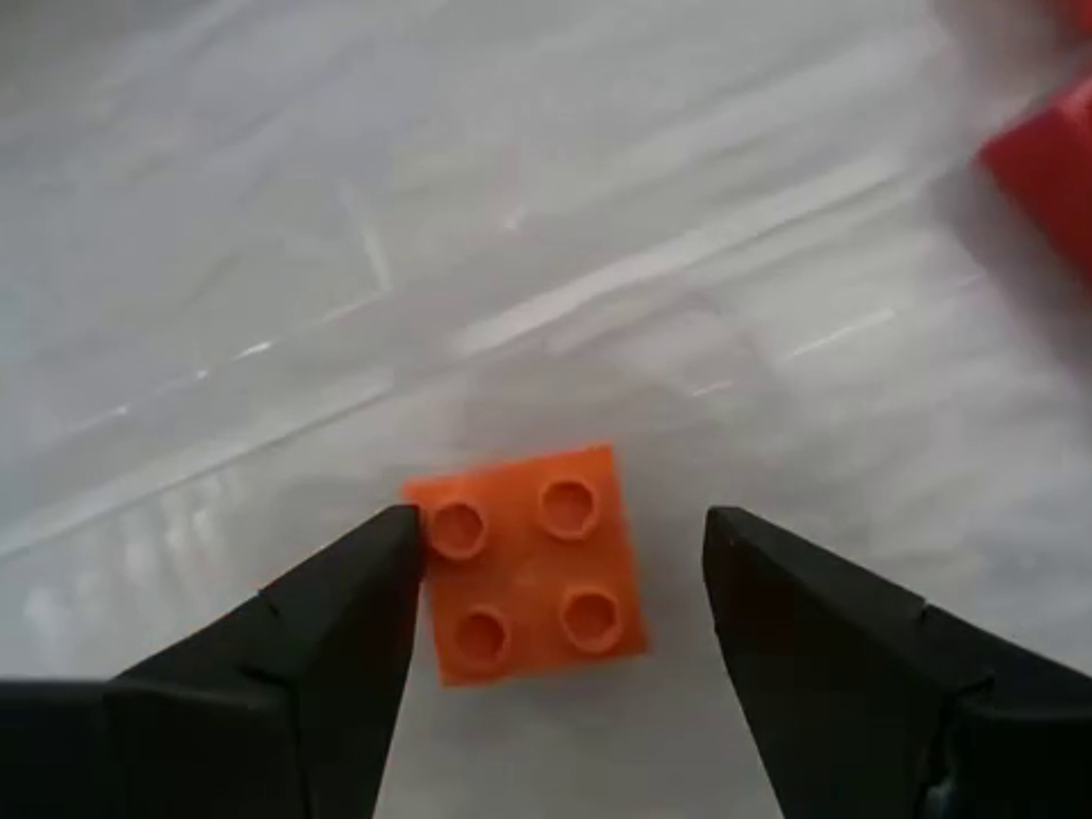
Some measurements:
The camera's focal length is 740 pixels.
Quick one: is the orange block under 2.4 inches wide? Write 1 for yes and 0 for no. 1
